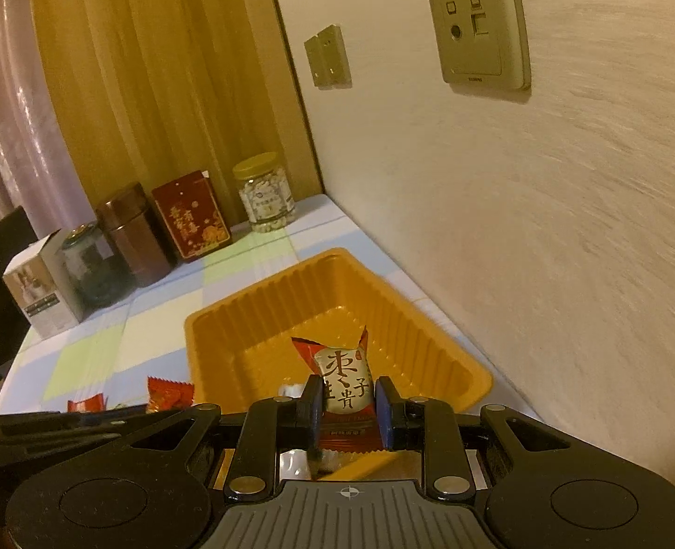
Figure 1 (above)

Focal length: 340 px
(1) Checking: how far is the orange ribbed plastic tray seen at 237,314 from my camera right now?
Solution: 15.7 inches
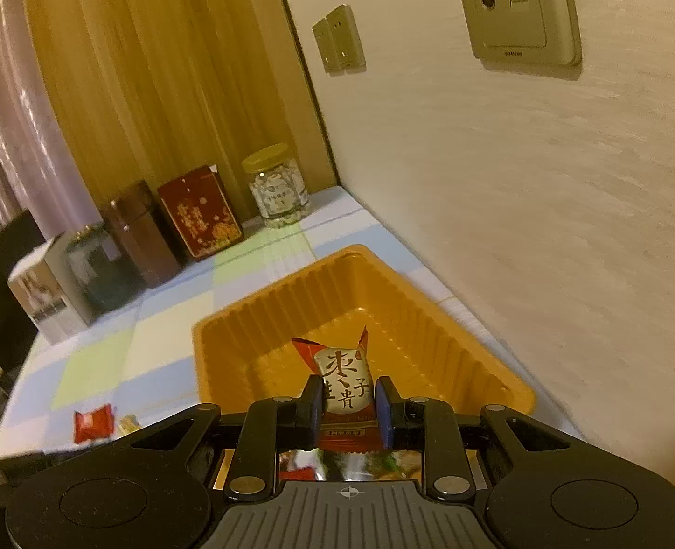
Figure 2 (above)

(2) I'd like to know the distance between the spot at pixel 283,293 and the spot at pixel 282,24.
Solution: 21.2 inches
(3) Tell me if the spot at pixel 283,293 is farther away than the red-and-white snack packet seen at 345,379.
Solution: yep
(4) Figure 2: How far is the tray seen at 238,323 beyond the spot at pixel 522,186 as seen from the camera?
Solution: 6.4 inches
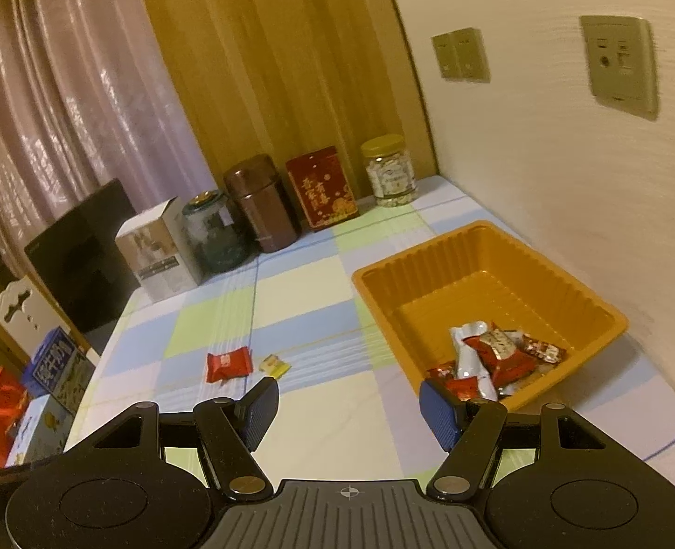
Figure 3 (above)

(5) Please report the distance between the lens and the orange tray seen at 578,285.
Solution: 12.0 inches
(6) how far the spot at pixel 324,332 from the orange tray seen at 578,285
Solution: 13.0 inches
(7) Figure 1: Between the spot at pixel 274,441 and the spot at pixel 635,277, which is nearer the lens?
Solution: the spot at pixel 274,441
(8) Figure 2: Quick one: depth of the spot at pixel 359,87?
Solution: 16.1 inches
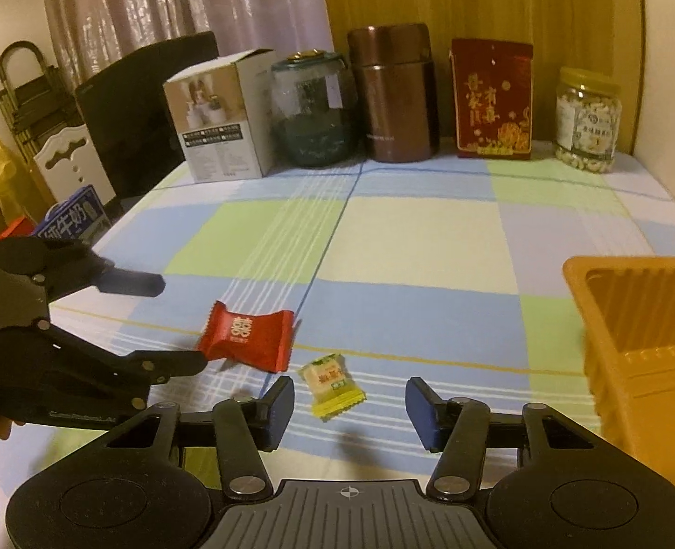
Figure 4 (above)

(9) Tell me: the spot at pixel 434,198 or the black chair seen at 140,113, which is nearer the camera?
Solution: the spot at pixel 434,198
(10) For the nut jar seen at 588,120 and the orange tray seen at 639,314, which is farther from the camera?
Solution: the nut jar
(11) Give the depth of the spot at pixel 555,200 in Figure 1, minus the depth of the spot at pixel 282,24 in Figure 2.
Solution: -14.6 inches
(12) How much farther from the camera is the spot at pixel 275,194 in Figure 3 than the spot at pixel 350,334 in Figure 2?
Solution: 12.7 inches
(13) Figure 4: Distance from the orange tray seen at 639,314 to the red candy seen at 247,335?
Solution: 10.6 inches
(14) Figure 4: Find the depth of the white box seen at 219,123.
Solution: 17.6 inches
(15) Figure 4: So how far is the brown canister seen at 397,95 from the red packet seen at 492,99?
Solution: 4.8 inches
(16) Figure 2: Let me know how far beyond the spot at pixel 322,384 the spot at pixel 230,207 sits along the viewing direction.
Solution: 19.7 inches
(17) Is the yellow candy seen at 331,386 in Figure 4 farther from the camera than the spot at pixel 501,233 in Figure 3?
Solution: nope
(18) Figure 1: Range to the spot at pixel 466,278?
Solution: 12.5 inches
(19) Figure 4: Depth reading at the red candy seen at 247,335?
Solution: 9.2 inches
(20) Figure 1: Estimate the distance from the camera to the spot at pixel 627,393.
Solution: 5.9 inches
